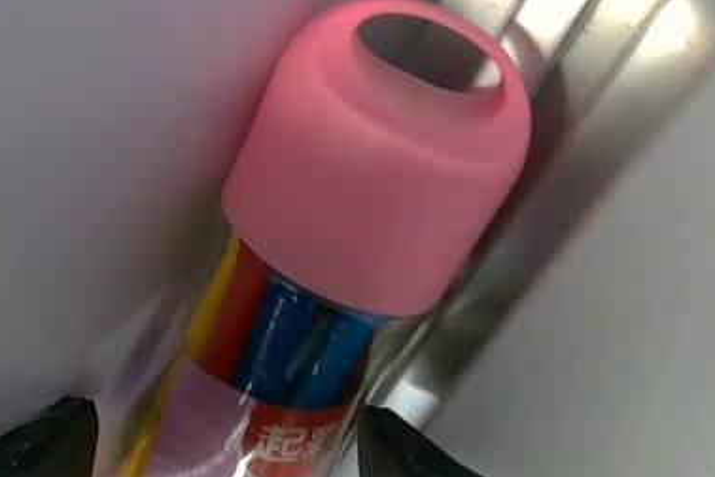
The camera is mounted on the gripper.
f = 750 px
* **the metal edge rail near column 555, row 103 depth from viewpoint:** 0.117 meters
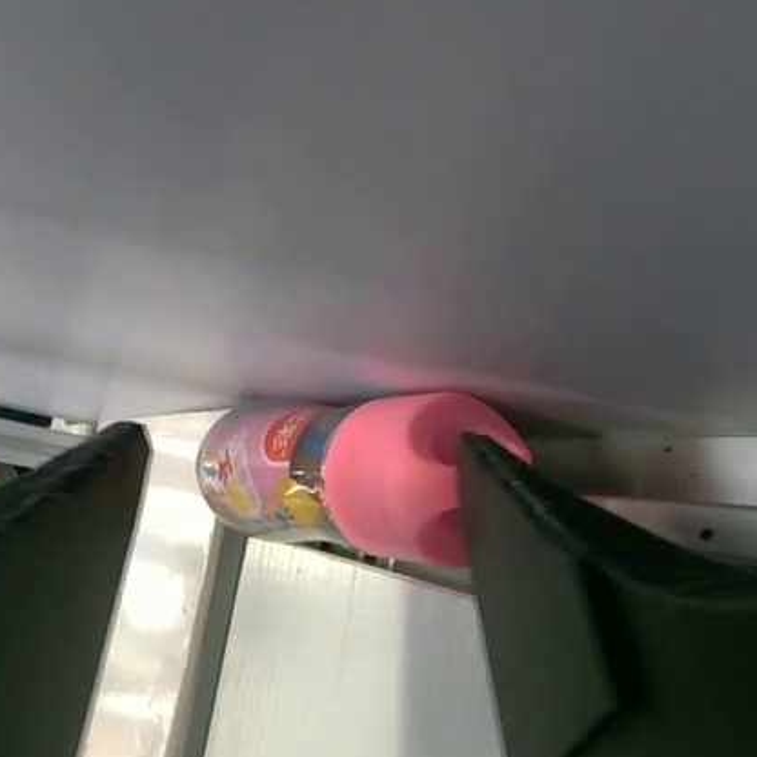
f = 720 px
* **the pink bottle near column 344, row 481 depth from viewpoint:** 0.177 meters
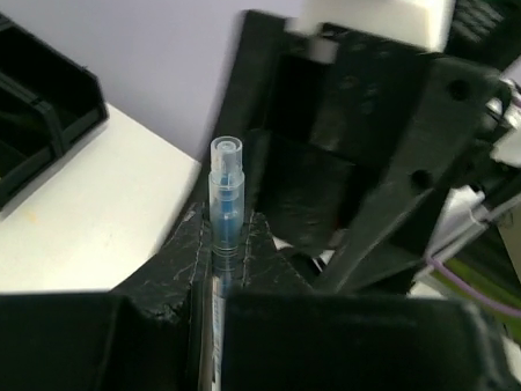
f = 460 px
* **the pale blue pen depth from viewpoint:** 0.117 meters
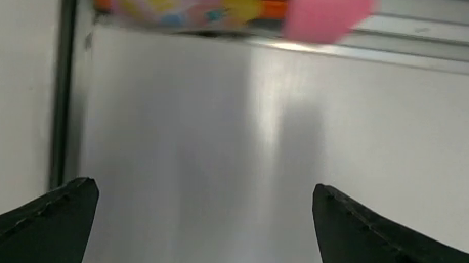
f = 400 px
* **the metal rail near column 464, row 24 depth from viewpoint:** 0.206 meters
